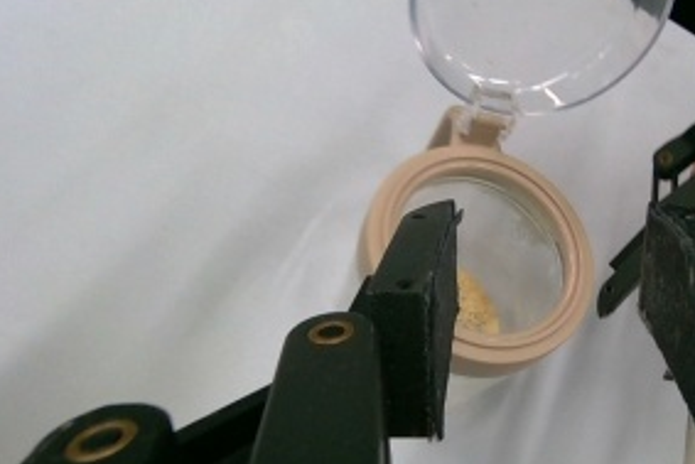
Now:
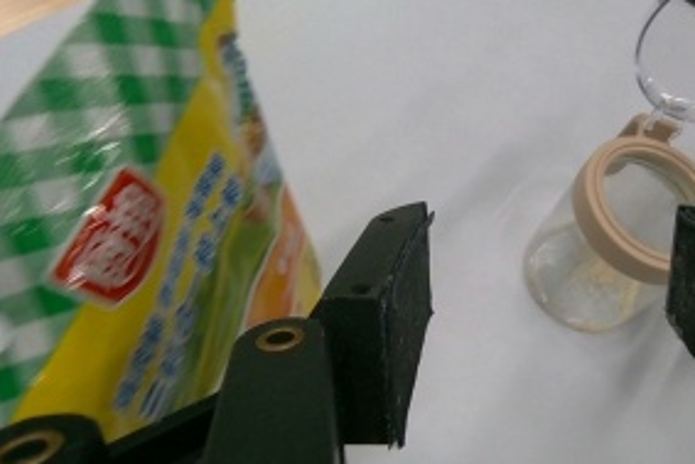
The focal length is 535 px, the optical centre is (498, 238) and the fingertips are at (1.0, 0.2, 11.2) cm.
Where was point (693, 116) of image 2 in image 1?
[524, 104]
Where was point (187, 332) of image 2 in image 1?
out of view
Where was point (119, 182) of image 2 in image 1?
out of view
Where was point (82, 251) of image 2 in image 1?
out of view
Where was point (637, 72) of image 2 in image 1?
[421, 51]
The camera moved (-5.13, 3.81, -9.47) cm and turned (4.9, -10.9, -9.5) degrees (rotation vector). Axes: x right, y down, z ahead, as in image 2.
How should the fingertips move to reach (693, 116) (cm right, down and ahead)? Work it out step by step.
Same point in image 1: (524, 104)
Lens distortion: small
With the camera's turn undone = (524, 104) rotated by (-4.9, 10.9, 9.5) degrees = (645, 163)
Shift in x = 645 − 693 = -48 px
Pixels from centre = 645 − 498 = 147 px
Depth = (focal length × move right − pixels from centre × move ahead) / shift = (535 × (-5.13) − 147 × (-9.47)) / (-48) = (-2744.55 − (-1392.09)) / (-48) = -1352.46 / (-48) = 28.2 cm
Right of the camera = (x − centre x) × depth / focal length = (693 − 498) × 28.2 / 535 = 10.3 cm
Down from the camera = (y − centre y) × depth / focal length = (116 − 238) × 28.2 / 535 = -6.4 cm
Offset = (right, down, depth) − fingertips = (10.3, -6.4, 28.2) − (1.0, 0.2, 11.2) = (9.3, -6.6, 17.0) cm
Between the fingers? no
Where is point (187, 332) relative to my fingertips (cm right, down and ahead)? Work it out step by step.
Same point in image 1: out of view, so can't triangulate
Estimated depth ≈ 12.6 cm
Right of the camera = (x − centre x) × depth / focal length = (187 − 498) × 12.6 / 535 = -7.3 cm
Down from the camera = (y − centre y) × depth / focal length = (332 − 238) × 12.6 / 535 = 2.2 cm
Offset = (right, down, depth) − fingertips = (-7.3, 2.2, 12.6) − (1.0, 0.2, 11.2) = (-8.3, 2.0, 1.4) cm
Between the fingers? no
